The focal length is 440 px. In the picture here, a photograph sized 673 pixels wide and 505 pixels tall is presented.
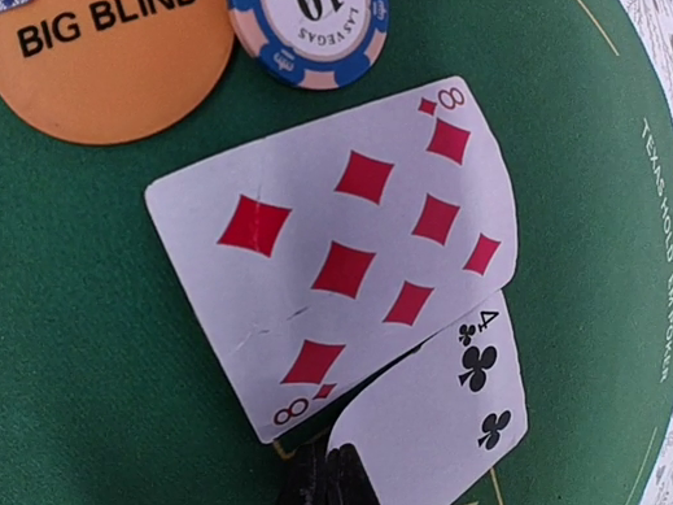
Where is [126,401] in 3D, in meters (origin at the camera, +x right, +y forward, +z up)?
(-0.040, 0.076, -0.029)

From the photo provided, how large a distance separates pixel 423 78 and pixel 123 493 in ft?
0.387

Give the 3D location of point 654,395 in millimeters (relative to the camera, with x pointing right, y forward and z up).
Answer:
(196, 215, -89)

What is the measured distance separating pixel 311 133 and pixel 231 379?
5.1 centimetres

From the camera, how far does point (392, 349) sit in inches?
4.05

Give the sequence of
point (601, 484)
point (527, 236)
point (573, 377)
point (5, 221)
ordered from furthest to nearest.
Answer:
point (601, 484) > point (573, 377) > point (527, 236) > point (5, 221)

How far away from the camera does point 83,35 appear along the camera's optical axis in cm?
6.2

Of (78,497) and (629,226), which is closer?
(78,497)

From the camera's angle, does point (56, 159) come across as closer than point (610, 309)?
Yes

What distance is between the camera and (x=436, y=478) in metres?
0.113

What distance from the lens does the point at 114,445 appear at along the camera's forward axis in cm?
7.5

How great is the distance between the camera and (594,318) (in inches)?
6.17

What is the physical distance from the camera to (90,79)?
6.4 centimetres

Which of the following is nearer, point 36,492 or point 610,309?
point 36,492

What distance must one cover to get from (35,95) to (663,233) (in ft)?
0.869

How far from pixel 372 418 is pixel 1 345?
81mm

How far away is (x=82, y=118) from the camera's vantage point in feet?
0.213

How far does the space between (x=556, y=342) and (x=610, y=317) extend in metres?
0.045

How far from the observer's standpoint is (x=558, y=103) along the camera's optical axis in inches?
5.24

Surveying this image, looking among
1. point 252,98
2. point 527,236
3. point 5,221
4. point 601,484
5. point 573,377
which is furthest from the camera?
point 601,484

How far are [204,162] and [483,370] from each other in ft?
0.301

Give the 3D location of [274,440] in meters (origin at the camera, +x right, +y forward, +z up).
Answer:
(-0.014, 0.092, -0.042)

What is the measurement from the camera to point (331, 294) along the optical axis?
0.293 ft
